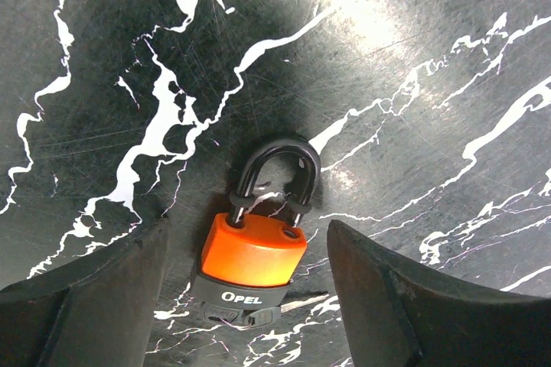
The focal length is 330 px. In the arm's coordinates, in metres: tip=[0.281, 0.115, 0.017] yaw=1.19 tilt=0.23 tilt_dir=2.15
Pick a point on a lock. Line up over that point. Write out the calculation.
Lock: pixel (247, 260)
Going straight down, the gripper lands at: (246, 225)
Error right in the image ~ -0.002 m
Error up in the image ~ -0.004 m
Image right, in the arm's axes = (cos(yaw), sin(yaw)) = (cos(1.19), sin(1.19)) = (0.372, 0.928)
Image up, in the arm's axes = (-sin(yaw), cos(yaw)) = (-0.928, 0.372)
Move = error right * image right + error up * image up = -0.002 * (0.372, 0.928) + (-0.004) * (-0.928, 0.372) = (0.003, -0.003) m
Goal = tip + move = (0.281, 0.115) + (0.003, -0.003) = (0.284, 0.112) m
Distance to move = sqrt(0.003**2 + (-0.003)**2) = 0.004 m
Lined up before the move (within 0.02 m)? 0.004 < 0.02, so yes
